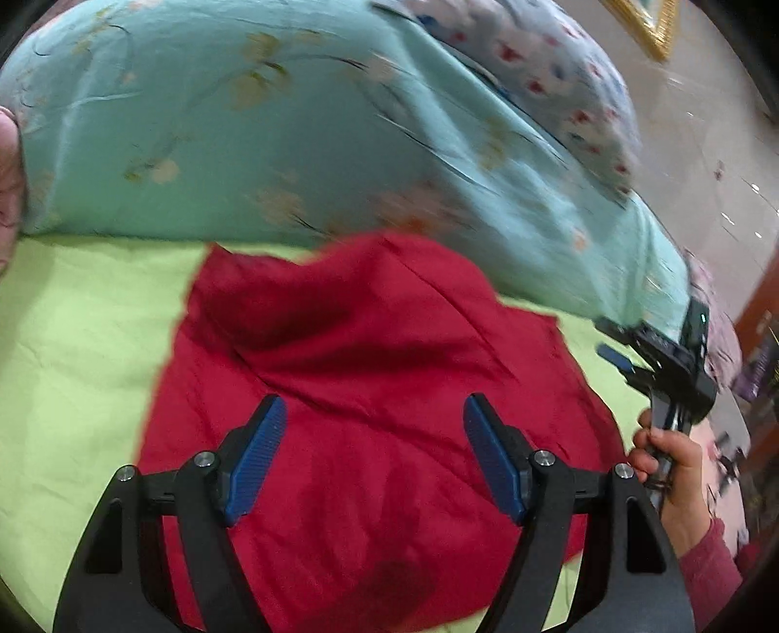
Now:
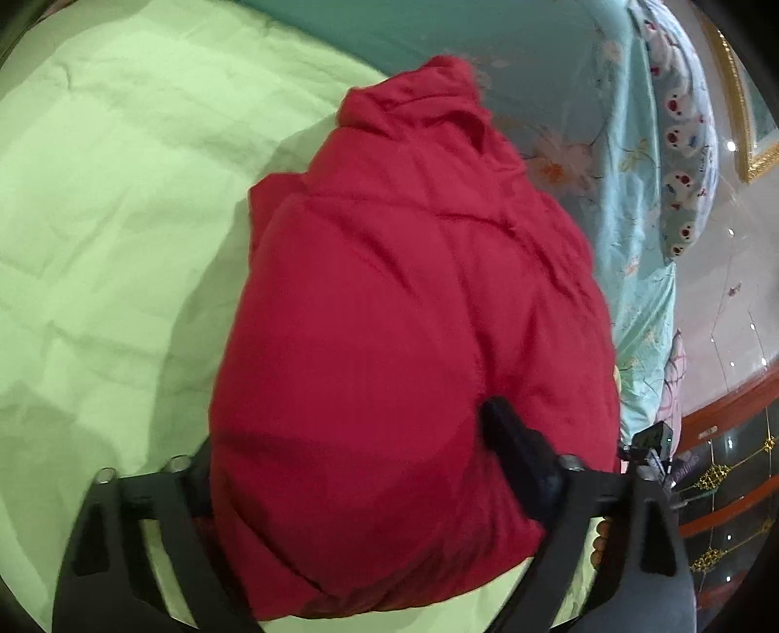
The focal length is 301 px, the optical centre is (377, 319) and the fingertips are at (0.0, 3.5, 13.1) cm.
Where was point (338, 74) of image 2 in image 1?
[190, 269]
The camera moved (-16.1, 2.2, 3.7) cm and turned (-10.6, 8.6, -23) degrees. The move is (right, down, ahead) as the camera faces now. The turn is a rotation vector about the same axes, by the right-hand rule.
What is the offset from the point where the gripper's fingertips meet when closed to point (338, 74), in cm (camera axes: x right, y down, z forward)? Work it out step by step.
Match in image 1: (190, 269)
Lens distortion: too large to triangulate
Estimated depth ≈ 18.8 cm
Right of the camera ≈ -3.2 cm
Down from the camera ≈ -20.5 cm
From the fingertips = (right, down, depth) - fingertips = (-3.2, -20.5, 18.8) - (0.0, 3.5, 13.1) = (-3.2, -24.0, 5.7) cm
Between the fingers? no
